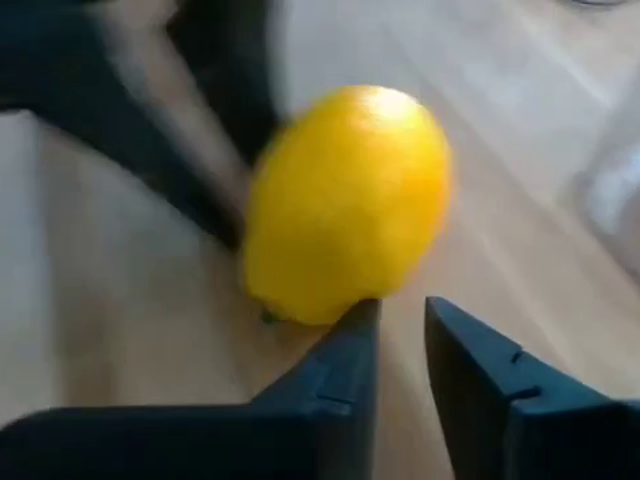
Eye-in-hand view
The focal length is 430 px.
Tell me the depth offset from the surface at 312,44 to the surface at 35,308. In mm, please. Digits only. -65
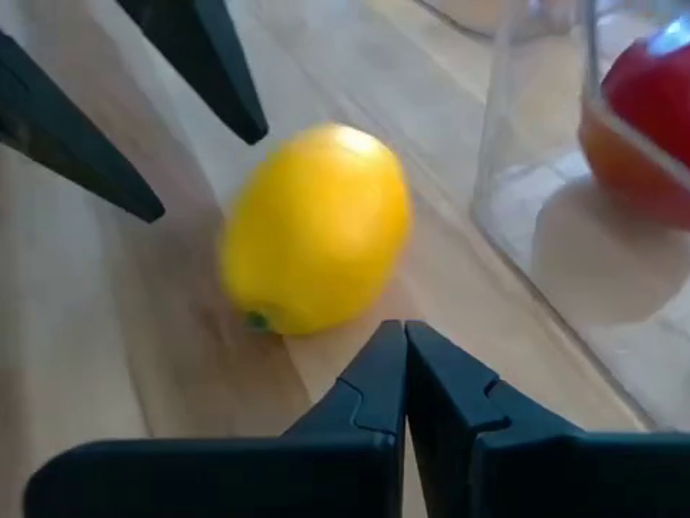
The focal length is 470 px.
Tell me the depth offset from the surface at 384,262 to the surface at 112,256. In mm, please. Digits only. 38
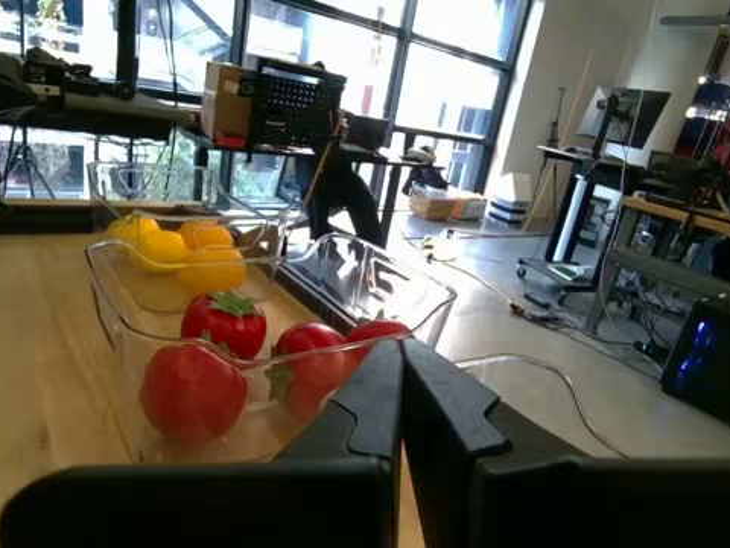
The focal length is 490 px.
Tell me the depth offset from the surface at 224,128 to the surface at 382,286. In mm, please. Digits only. -1930
